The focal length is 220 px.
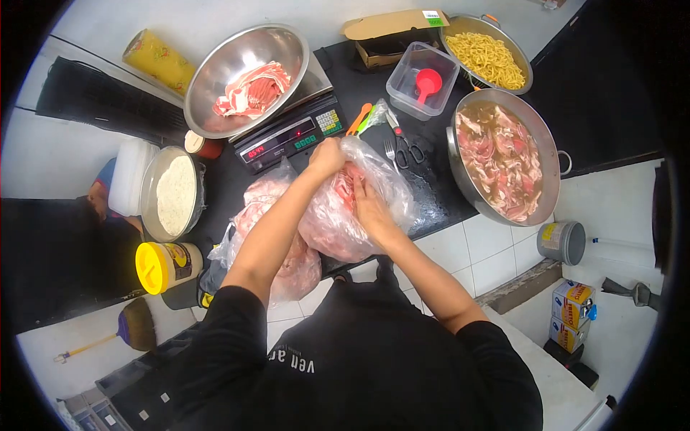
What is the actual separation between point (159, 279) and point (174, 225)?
0.277 m

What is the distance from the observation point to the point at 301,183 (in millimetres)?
368

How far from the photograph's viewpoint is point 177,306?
0.705 metres

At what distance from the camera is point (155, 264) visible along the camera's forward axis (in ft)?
1.557

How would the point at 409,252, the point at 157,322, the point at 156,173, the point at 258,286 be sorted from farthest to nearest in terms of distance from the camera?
the point at 157,322
the point at 156,173
the point at 409,252
the point at 258,286

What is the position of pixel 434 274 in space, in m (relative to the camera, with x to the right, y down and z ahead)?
(0.170, 0.094, 0.340)

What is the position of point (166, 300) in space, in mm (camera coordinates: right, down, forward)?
(-743, 363, 711)

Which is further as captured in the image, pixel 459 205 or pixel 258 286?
pixel 459 205

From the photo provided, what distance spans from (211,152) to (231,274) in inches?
21.38

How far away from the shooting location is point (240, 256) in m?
0.310

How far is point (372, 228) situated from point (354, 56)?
0.628 meters

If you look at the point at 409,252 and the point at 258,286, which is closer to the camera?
the point at 258,286

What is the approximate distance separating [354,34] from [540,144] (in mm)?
654

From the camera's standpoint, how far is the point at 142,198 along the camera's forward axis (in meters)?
0.621

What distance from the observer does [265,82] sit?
0.491 m

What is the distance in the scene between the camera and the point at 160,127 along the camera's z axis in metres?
0.461

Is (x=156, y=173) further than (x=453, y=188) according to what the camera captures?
Yes

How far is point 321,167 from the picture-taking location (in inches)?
15.09

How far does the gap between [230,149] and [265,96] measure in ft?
0.868

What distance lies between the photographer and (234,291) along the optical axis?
25.2 cm

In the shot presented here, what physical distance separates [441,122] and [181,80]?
81.4 centimetres

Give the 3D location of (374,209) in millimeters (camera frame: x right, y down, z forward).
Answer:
(75, -17, 412)

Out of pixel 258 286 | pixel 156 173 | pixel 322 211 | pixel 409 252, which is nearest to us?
pixel 258 286
